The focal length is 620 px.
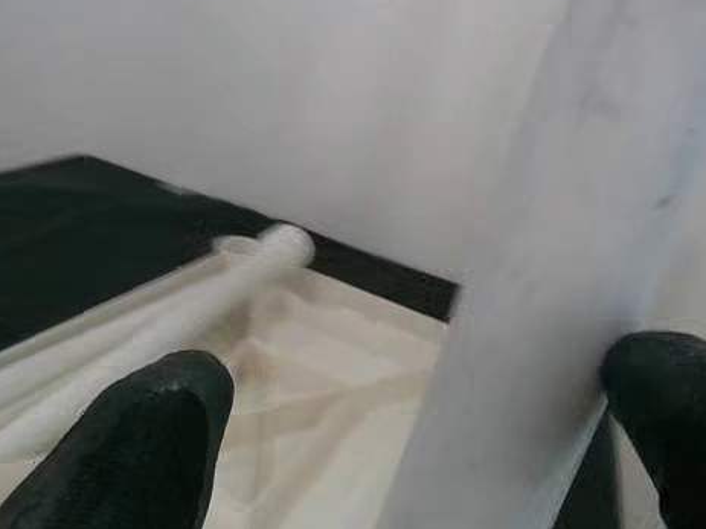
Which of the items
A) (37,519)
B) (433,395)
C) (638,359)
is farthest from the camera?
(433,395)

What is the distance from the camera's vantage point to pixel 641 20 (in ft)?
0.282

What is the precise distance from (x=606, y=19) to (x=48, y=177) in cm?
84.6

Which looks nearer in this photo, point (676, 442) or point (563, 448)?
point (676, 442)

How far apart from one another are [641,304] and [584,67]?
0.038 meters

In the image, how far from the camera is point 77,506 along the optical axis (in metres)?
0.063

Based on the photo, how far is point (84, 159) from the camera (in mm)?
864

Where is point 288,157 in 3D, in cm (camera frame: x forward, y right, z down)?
(82.5, -8.4, -14.0)

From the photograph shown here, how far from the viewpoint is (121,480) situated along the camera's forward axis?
6.7 centimetres

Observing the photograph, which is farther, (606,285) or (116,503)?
(606,285)

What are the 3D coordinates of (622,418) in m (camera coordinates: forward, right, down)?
(0.089, 0.040, 0.023)

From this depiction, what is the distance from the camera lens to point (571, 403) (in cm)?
9.8

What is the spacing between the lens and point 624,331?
0.314ft

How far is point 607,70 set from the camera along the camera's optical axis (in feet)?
0.291

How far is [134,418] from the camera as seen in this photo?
7.5cm

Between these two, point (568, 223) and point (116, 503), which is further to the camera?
point (568, 223)

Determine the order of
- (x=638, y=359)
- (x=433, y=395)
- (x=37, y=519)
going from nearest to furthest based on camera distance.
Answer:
(x=37, y=519) < (x=638, y=359) < (x=433, y=395)

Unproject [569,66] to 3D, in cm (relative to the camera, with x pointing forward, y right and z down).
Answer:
(9.3, 3.3, -3.0)

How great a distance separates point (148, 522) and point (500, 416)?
0.186 ft

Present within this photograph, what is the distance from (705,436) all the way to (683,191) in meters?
0.038

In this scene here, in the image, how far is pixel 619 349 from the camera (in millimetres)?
91

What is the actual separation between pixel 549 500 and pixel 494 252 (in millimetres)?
45
